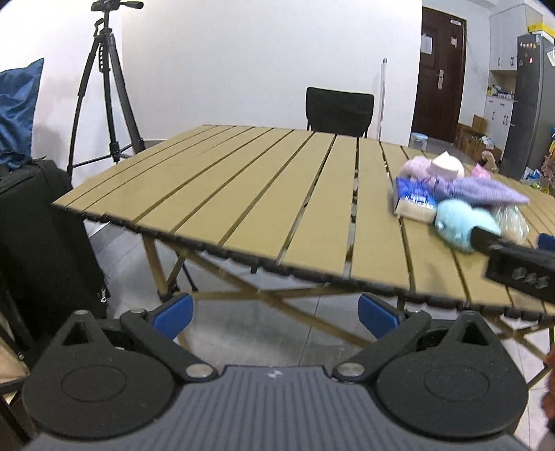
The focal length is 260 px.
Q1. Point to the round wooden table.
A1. no round wooden table in this image

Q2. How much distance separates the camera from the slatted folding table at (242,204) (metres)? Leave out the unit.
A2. 0.309

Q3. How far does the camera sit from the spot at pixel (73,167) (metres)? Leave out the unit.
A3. 0.652

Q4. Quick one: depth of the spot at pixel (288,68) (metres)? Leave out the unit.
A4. 1.595

